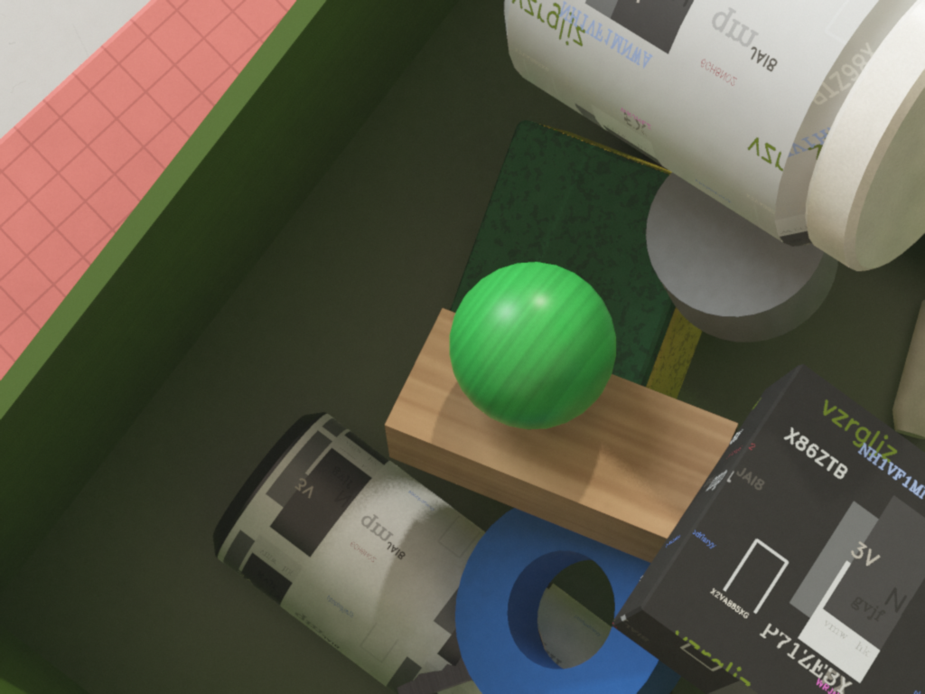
Input: Depth estimate for the cap at column 732, row 267, please. Measure in centimetres. A rough figure will do. Reply in plain English.
Output: The cap at column 732, row 267 is at a depth of 69 centimeters.
Input: Depth estimate for the ball at column 532, row 345, please. Measure in centimetres. A rough figure will do. Reply in plain English.
Output: Relative to the camera, the ball at column 532, row 345 sits at a depth of 65 centimeters.
Input: What's the distance to the block at column 570, row 466 from the camera position (centimetres)? A rough figure will do. Reply in plain English.
Output: From the viewpoint of this photo, the block at column 570, row 466 is 68 centimeters away.
Input: Give me the depth of point column 897, row 385. Measure in centimetres. A rough figure will do. Reply in plain English.
Output: The depth of point column 897, row 385 is 80 centimeters.
